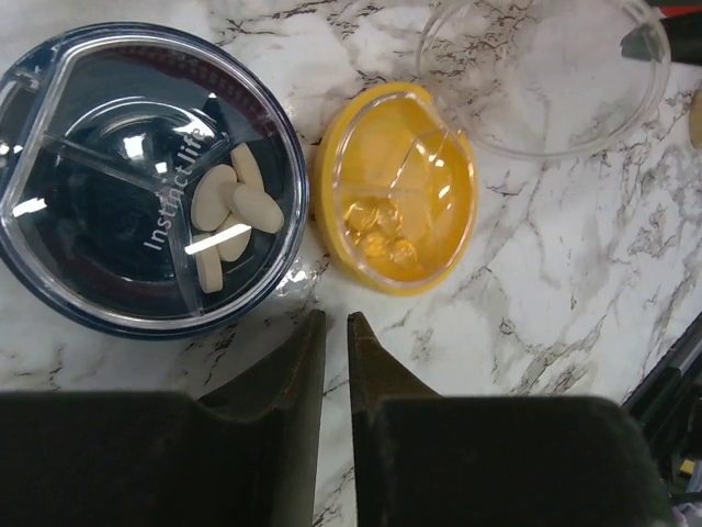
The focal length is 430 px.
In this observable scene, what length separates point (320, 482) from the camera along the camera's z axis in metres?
0.161

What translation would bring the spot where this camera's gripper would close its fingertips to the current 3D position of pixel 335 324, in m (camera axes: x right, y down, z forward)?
(-0.001, 0.002, 0.010)

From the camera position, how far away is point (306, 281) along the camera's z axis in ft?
0.491

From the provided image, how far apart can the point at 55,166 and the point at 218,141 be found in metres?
0.038

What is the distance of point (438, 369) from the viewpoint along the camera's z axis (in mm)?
194

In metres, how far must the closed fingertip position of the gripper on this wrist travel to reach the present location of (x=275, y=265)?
0.037

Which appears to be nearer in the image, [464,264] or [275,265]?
[275,265]

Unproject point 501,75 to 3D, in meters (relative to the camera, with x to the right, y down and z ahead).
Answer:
(0.070, -0.092, 0.203)

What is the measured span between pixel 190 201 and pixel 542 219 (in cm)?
19.1

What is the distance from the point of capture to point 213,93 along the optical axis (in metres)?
0.109

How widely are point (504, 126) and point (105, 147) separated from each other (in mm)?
175

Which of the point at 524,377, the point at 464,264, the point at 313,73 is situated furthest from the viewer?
the point at 524,377

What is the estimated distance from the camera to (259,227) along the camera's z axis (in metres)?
0.122

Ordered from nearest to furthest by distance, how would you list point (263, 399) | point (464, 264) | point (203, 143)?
point (263, 399)
point (203, 143)
point (464, 264)

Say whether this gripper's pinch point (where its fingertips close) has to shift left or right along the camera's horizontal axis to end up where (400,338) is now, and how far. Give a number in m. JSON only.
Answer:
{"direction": "right", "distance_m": 0.026}

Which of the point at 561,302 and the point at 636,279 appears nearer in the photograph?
the point at 561,302

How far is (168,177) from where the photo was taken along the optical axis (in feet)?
0.349

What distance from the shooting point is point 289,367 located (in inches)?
3.77

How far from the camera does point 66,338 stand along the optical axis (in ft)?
0.357

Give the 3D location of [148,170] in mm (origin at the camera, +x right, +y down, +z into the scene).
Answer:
(-50, -24, 103)

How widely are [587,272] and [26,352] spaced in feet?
0.930

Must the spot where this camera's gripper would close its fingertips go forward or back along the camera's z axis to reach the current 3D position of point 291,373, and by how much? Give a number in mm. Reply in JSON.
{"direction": "back", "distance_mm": 57}

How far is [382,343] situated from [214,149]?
0.323 ft

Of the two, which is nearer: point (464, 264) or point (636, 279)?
point (464, 264)

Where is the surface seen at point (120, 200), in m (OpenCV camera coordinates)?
(-0.055, -0.016, 0.100)

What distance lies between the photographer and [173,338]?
0.107 m

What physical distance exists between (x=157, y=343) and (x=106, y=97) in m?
0.065
